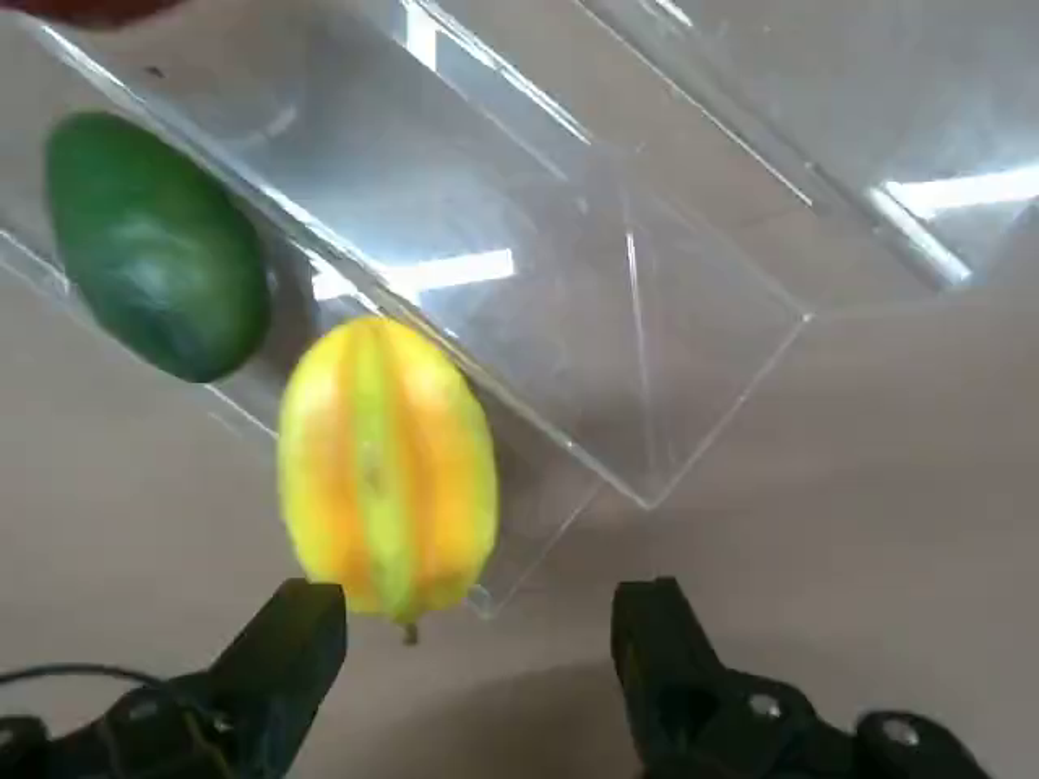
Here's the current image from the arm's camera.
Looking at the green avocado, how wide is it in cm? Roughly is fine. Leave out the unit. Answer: 6
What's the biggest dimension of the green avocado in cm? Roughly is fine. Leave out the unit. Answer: 9
